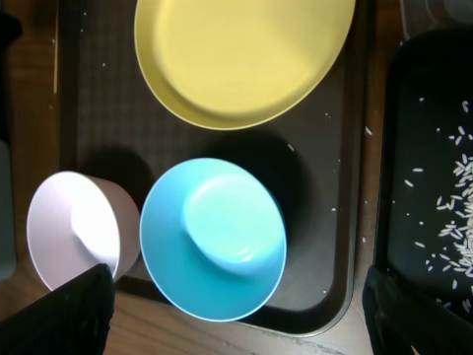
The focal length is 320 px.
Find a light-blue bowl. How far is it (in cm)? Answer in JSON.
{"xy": [212, 220], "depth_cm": 28.1}
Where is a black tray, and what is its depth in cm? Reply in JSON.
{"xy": [126, 139], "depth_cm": 31.9}
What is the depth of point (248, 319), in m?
0.276
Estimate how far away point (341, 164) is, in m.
0.242
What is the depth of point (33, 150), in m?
0.372
